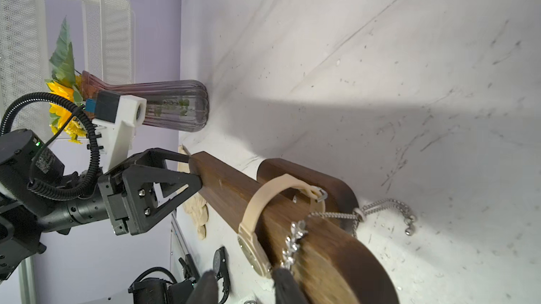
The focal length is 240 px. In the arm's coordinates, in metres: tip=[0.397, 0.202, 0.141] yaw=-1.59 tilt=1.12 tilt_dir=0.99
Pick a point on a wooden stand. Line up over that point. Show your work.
Wooden stand: at (341, 276)
Where the gripper would land: (322, 260)
Gap right in the image: about 0.010 m
Gap up in the image: about -0.003 m
Image right, in the arm's axes = (cos(yaw), sin(yaw)) = (cos(-1.59), sin(-1.59)) = (-0.019, -1.000)
Image up, in the arm's axes = (-sin(yaw), cos(yaw)) = (1.000, -0.019)
Move = gap right * image right + gap up * image up = 0.010 * (-0.019, -1.000) + (-0.003) * (1.000, -0.019) = (-0.003, -0.010) m
Goal = tip + move = (0.397, 0.202) + (-0.003, -0.010) = (0.394, 0.192) m
Length of the move = sqrt((-0.003)^2 + (-0.010)^2) = 0.010 m
Already lined up (within 0.02 m)? 0.010 < 0.02, so yes
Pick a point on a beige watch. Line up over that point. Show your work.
Beige watch: at (282, 182)
Where the gripper would land: (322, 260)
Gap right in the image: about -0.052 m
Gap up in the image: about 0.030 m
Image right, in the arm's axes = (cos(yaw), sin(yaw)) = (cos(-1.59), sin(-1.59)) = (-0.019, -1.000)
Image up, in the arm's axes = (-sin(yaw), cos(yaw)) = (1.000, -0.019)
Move = gap right * image right + gap up * image up = -0.052 * (-0.019, -1.000) + 0.030 * (1.000, -0.019) = (0.031, 0.051) m
Goal = tip + move = (0.397, 0.202) + (0.031, 0.051) = (0.428, 0.253) m
Length of the move = sqrt(0.031^2 + 0.051^2) = 0.060 m
Already lined up (within 0.02 m)? 0.060 >= 0.02, so no
